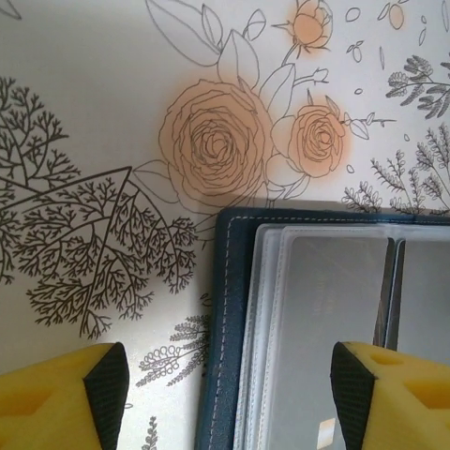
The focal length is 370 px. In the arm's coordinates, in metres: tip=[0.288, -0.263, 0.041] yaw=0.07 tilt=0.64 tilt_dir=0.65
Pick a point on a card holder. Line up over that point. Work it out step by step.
Card holder: pixel (225, 310)
Spot straight below the gripper: (186, 327)
Gap right in the image ≈ 0.009 m
Gap up in the image ≈ 0.005 m
Image right, in the arm's axes = (cos(yaw), sin(yaw)) = (cos(0.07), sin(0.07)) = (0.998, 0.070)
Image up, in the arm's axes = (-sin(yaw), cos(yaw)) = (-0.070, 0.998)
Move = gap right * image right + gap up * image up = 0.009 * (0.998, 0.070) + 0.005 * (-0.070, 0.998) = (0.009, 0.006) m
Goal = tip + move = (0.288, -0.263) + (0.009, 0.006) = (0.297, -0.257) m
Distance to move = sqrt(0.009^2 + 0.006^2) = 0.011 m
Lined up to begin with (within 0.02 m)? 0.011 < 0.02, so yes
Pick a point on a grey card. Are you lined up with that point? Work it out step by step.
Grey card: pixel (328, 310)
Spot straight below the gripper: (186, 327)
Gap right in the image ≈ 0.048 m
Gap up in the image ≈ 0.000 m
Image right, in the arm's axes = (cos(yaw), sin(yaw)) = (cos(0.07), sin(0.07)) = (0.998, 0.070)
Image up, in the arm's axes = (-sin(yaw), cos(yaw)) = (-0.070, 0.998)
Move = gap right * image right + gap up * image up = 0.048 * (0.998, 0.070) + 0.000 * (-0.070, 0.998) = (0.048, 0.003) m
Goal = tip + move = (0.288, -0.263) + (0.048, 0.003) = (0.336, -0.260) m
Distance to move = sqrt(0.048^2 + 0.003^2) = 0.048 m
Lined up (within 0.02 m)? 0.048 >= 0.02, so no
